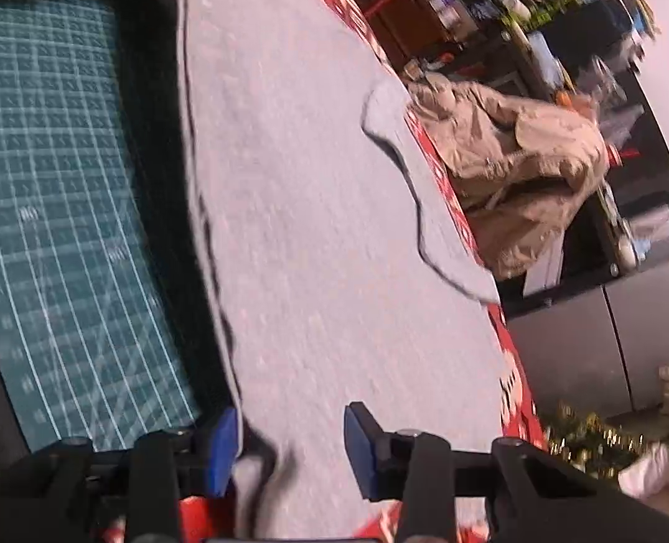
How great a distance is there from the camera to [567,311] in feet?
5.332

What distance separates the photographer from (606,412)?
1.558 metres

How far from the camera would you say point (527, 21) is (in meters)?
1.761

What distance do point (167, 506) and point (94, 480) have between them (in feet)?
0.070

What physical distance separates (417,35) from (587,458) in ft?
5.855

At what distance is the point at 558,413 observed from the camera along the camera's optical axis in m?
1.551

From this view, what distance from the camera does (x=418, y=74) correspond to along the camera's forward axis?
1.825 m

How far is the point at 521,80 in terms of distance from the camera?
1.687m

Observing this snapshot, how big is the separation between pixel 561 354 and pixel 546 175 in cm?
87.3

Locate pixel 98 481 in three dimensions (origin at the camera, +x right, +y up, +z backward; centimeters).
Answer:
(-4.3, -3.9, -7.1)

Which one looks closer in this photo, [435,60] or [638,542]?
[638,542]

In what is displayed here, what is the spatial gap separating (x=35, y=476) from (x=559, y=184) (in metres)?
1.199

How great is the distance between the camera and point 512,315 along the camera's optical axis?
5.572ft

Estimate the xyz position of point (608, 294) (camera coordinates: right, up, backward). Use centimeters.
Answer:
(106.8, -7.2, -156.5)

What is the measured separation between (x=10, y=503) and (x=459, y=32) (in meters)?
2.159

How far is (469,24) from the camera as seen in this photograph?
181.4 cm

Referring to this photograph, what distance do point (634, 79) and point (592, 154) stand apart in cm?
110.6

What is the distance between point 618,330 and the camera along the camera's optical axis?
1547mm

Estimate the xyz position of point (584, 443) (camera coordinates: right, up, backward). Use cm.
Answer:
(84.9, -55.3, -130.3)

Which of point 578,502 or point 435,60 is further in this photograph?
point 435,60
